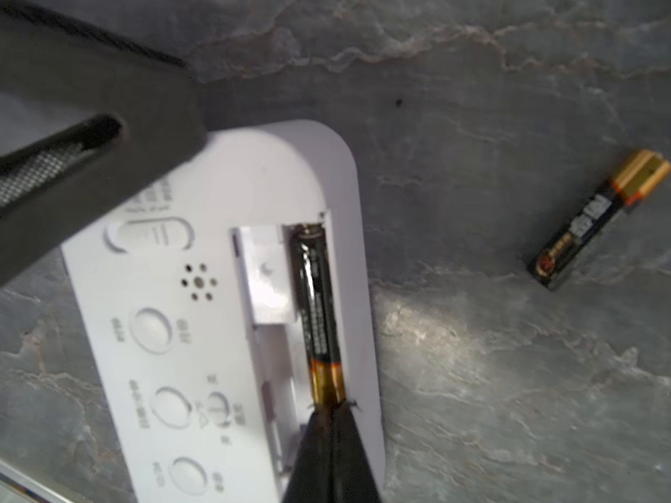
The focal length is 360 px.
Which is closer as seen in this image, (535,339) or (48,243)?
(48,243)

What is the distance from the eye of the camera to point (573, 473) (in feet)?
0.457

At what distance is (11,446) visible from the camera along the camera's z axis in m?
0.210

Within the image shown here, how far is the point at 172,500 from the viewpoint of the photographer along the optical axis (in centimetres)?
11.8

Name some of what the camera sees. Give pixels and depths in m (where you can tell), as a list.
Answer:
- battery (318, 303)
- alarm (270, 168): 0.079 m

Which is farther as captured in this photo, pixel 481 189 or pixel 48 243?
pixel 481 189

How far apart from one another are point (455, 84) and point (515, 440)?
120mm

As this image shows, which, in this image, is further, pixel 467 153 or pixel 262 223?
pixel 467 153

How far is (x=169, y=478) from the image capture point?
0.115 m

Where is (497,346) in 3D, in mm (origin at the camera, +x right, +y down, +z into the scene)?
(56, 30, 130)

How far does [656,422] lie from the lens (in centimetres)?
12.7

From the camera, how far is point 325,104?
0.116 metres

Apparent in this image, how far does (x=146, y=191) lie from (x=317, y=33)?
0.224 feet

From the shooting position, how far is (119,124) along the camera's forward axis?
7.0 cm

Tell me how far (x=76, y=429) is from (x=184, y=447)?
128mm

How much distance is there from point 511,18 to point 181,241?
4.12 inches

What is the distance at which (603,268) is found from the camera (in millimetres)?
115

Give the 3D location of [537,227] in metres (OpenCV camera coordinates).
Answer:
(0.063, -0.007, 0.115)
